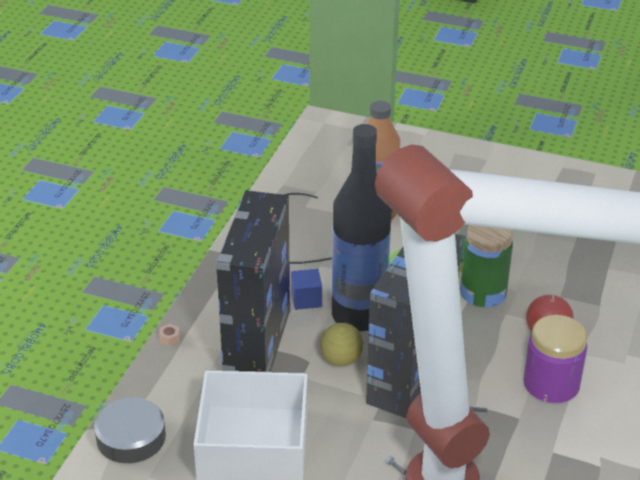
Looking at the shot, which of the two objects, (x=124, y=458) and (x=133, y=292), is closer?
(x=124, y=458)

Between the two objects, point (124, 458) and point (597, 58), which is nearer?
point (124, 458)

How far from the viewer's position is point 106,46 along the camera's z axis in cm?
401.2

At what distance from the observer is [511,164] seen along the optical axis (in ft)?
6.68

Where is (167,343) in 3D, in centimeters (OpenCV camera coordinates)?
(-20.4, 13.8, 170.0)

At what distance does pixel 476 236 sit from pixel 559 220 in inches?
19.70

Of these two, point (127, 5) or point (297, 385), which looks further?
point (127, 5)

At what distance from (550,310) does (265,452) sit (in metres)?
0.44

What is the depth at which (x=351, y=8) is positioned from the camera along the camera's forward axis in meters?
3.15

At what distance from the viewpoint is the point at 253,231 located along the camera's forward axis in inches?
61.96

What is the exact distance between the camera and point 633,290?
5.890 ft

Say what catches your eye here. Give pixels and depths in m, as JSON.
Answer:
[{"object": "jar", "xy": [555, 359], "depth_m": 1.573}, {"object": "block", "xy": [306, 289], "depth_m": 1.739}]

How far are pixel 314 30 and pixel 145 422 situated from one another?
6.085 ft

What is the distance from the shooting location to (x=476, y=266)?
67.64 inches

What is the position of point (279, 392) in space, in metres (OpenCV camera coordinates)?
(-0.051, 0.190, 1.589)

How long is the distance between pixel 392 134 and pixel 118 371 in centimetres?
126.7

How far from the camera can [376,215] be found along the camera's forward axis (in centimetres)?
161.1

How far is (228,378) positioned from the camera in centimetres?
157.7
